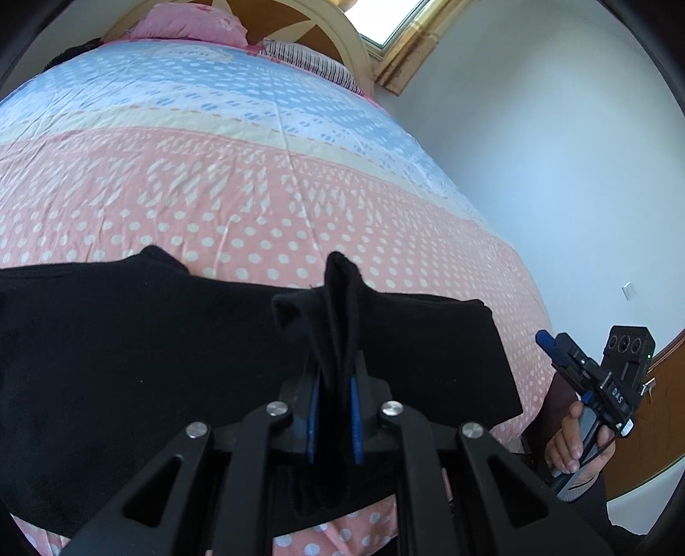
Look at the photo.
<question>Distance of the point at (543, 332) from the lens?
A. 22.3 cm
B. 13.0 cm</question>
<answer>A.</answer>
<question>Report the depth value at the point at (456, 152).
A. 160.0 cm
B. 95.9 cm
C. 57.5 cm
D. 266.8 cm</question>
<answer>A.</answer>
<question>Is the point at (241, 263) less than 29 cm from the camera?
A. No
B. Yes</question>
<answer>B.</answer>
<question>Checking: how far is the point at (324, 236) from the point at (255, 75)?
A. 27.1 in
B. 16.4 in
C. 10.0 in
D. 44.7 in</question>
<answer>A.</answer>
